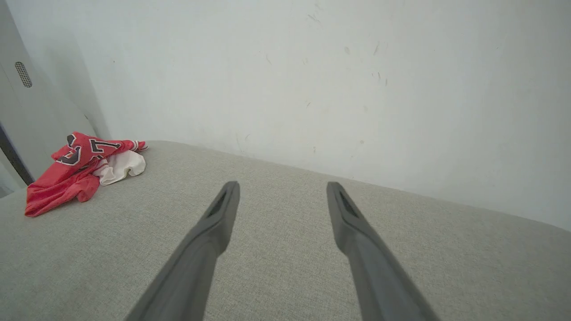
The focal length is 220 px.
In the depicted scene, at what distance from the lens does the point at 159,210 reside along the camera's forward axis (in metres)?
0.35

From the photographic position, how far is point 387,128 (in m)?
0.53

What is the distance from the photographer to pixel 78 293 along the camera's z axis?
0.24 meters

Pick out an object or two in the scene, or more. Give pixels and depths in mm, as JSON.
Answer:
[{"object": "garment", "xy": [80, 171], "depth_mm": 409}]

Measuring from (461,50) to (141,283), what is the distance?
25.63 inches

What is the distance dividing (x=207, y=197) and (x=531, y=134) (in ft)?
2.15

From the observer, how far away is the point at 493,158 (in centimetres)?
47.4

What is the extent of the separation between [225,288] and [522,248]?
1.362 feet

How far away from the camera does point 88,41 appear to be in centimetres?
80.9

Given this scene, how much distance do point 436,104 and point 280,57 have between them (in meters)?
0.38

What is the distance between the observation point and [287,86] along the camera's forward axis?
584mm

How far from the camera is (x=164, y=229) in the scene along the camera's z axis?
314 millimetres

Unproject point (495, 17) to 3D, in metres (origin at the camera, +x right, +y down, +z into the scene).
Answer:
(0.378, -0.290, 0.372)

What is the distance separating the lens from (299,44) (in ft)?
1.72

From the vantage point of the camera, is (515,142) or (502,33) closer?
(502,33)

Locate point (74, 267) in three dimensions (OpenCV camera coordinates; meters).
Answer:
(-0.269, 0.114, 0.264)

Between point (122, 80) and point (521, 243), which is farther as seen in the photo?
point (122, 80)

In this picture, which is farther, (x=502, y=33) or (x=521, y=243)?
(x=502, y=33)
